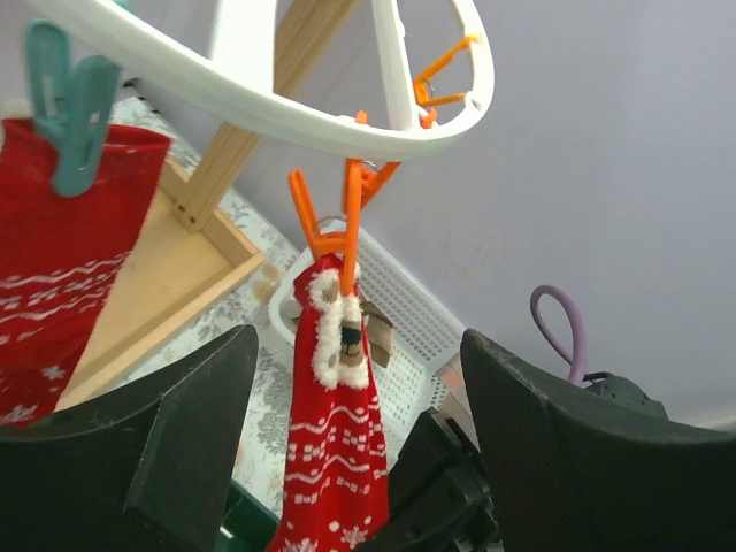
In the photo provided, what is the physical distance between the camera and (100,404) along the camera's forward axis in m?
0.083

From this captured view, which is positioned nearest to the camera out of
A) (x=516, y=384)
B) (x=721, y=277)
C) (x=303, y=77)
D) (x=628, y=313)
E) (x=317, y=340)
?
(x=516, y=384)

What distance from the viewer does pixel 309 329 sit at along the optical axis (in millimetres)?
205

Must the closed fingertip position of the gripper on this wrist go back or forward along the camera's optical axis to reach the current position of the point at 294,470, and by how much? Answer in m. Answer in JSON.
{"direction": "forward", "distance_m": 0.070}

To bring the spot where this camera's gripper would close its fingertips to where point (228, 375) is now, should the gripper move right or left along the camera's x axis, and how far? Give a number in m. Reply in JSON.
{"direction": "left", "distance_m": 0.032}

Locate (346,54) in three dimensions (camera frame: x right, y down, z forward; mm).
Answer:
(-16, -301, 598)

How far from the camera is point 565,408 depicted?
7.8 cm

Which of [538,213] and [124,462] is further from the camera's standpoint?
[538,213]

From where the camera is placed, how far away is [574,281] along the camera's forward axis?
0.649 m

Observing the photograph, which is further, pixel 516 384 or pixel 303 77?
pixel 303 77

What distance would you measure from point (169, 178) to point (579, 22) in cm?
53.7

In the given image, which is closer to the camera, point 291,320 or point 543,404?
point 543,404

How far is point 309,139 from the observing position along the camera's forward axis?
0.511ft

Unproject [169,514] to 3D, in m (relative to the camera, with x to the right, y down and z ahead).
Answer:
(-0.035, 0.044, 0.083)

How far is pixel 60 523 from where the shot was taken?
0.058m

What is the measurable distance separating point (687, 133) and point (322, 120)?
0.522m

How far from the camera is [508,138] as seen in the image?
0.574 metres

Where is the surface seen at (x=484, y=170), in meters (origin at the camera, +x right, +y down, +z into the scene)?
(0.170, -0.148, 0.610)

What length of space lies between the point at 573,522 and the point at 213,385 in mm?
78

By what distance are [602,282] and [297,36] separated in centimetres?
51.1

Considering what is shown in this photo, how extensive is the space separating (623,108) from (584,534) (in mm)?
565

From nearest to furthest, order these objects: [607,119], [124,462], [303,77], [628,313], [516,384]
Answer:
[124,462]
[516,384]
[303,77]
[607,119]
[628,313]

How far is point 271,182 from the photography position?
2.479 feet

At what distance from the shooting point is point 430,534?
25.1 centimetres

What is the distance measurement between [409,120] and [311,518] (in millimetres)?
204

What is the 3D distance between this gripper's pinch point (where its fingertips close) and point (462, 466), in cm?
15.3

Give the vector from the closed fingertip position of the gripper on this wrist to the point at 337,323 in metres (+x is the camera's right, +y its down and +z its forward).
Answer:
(-0.008, 0.002, 0.053)
